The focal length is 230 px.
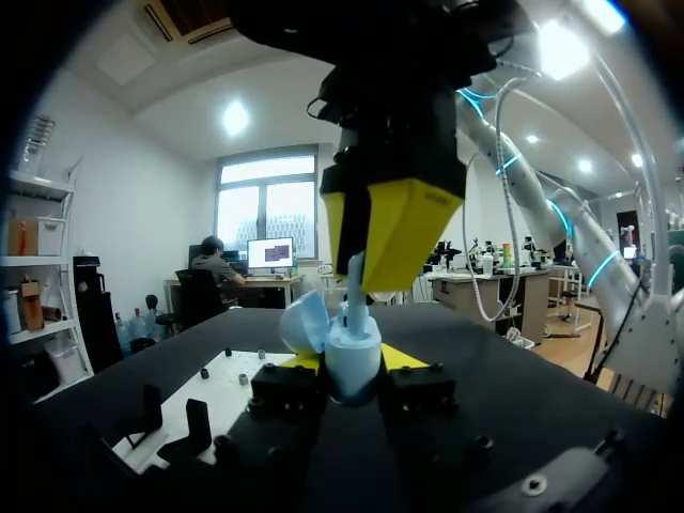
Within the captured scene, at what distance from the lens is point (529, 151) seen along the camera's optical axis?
2.32 m

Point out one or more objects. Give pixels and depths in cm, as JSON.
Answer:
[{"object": "open light-blue earbud case", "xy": [351, 358], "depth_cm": 8.1}]

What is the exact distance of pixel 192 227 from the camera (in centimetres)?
254.4

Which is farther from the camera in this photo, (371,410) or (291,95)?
(291,95)

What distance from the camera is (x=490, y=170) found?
273.9cm

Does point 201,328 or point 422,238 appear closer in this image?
point 422,238

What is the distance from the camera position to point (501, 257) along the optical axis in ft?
6.14

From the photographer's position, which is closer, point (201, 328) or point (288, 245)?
point (201, 328)

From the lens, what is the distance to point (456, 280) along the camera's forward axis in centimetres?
136.0

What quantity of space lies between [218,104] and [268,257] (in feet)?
5.86

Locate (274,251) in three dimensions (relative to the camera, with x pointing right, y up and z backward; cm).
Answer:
(-85.5, 10.4, -237.8)

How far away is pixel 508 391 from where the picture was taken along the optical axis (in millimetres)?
173

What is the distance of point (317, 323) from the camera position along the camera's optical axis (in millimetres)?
94

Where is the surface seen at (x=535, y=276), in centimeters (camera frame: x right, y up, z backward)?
(148.6, -12.2, -136.2)

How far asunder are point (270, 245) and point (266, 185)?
3.560ft

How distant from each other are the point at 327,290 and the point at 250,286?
2.719ft

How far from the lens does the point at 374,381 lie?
86mm

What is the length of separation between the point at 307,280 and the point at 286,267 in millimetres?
411
